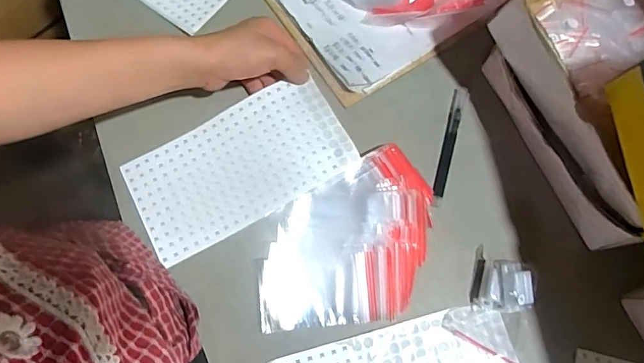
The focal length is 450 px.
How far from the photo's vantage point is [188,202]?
475 millimetres

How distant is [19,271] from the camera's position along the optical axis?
0.250 metres

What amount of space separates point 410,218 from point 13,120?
0.357 metres

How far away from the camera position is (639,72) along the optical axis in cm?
35.1

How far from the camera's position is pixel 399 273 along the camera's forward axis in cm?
43.9

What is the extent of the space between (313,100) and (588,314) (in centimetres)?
35.2

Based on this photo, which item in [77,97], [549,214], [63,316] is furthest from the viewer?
[549,214]

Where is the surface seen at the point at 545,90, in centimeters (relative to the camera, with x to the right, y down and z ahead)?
(20.1, -8.1, 41.2)

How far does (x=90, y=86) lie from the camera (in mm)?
384

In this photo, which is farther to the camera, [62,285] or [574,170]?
[574,170]

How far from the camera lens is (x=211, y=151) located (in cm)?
48.7

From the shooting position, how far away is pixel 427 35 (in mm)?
524

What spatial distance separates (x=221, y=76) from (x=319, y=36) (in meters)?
0.141

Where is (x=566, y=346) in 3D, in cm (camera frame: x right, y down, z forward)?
(23.7, 16.1, 44.4)

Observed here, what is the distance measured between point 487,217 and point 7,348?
42.5 cm

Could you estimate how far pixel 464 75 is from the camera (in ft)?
1.700

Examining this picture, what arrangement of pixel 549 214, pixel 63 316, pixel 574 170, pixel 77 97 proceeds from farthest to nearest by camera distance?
1. pixel 549 214
2. pixel 574 170
3. pixel 77 97
4. pixel 63 316

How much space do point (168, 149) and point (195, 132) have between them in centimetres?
3.5

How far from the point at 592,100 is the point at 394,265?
0.245m

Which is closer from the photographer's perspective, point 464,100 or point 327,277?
point 327,277

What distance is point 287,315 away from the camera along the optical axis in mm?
433

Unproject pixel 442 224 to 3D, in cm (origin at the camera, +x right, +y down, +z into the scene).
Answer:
(12.6, 4.5, 47.6)
